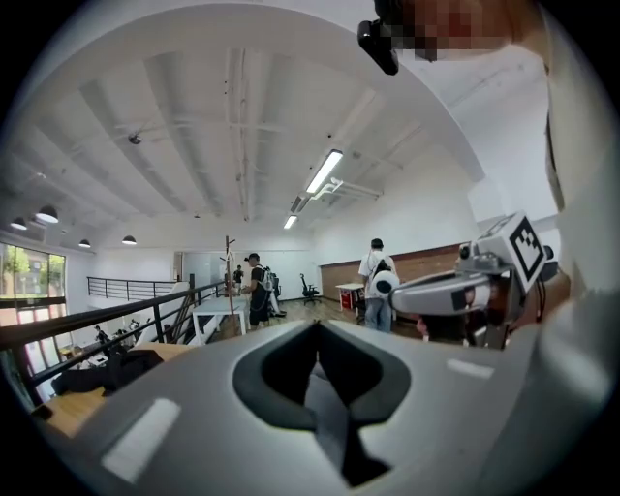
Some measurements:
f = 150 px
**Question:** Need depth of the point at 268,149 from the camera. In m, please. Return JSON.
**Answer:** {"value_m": 2.453}

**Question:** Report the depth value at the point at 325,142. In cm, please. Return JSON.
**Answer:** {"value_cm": 233.8}

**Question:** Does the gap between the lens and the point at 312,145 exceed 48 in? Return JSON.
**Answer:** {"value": true}

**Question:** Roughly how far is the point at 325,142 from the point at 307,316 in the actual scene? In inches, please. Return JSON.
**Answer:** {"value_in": 162.3}

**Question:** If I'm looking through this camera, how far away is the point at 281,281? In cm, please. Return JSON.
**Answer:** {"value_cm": 595.5}

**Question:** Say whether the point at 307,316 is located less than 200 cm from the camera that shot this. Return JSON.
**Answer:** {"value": false}

